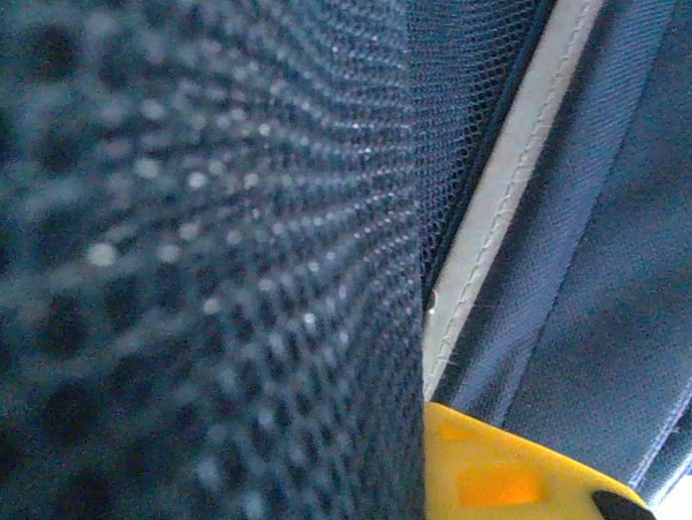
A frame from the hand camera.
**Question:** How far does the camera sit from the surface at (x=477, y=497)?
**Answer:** 2.7 inches

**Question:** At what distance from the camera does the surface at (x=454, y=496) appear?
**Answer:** 2.6 inches

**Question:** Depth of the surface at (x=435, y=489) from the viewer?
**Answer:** 2.7 inches

